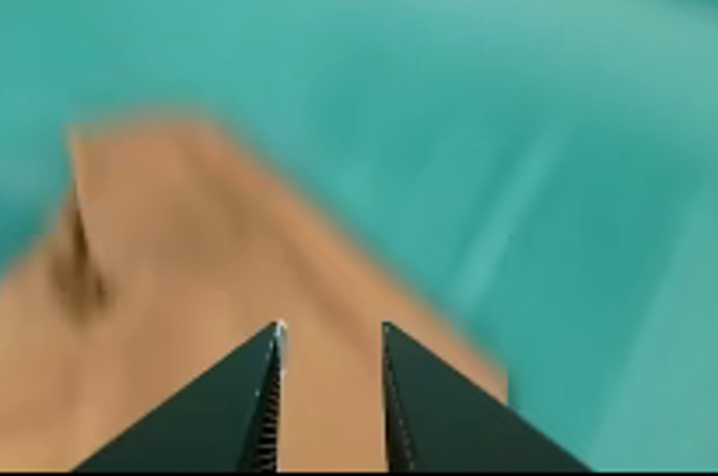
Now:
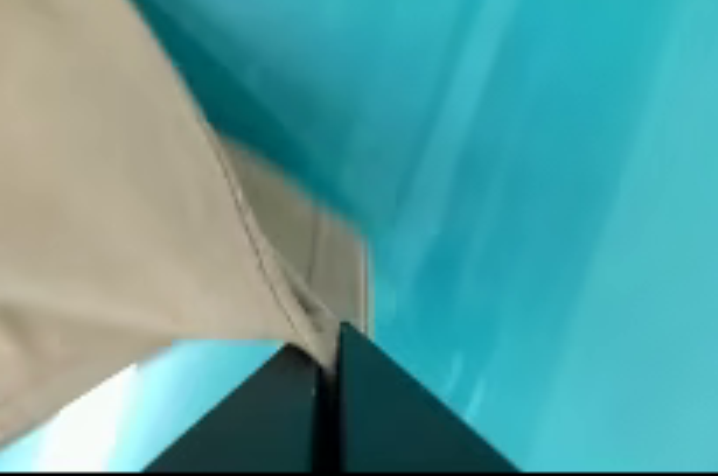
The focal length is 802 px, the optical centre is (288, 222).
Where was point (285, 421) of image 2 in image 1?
on the gripper
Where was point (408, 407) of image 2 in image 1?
on the gripper
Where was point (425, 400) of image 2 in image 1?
on the gripper
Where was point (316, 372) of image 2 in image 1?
on the gripper
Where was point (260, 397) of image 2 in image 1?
on the gripper
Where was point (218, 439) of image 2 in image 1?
on the gripper
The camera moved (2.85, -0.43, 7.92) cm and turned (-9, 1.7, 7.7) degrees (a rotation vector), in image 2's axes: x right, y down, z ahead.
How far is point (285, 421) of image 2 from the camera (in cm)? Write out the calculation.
In image 1: it moves with the camera, so can't triangulate
Depth by eye: about 11.9 cm
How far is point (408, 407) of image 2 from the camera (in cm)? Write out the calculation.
In image 1: it moves with the camera, so can't triangulate
Depth by eye: about 12.3 cm
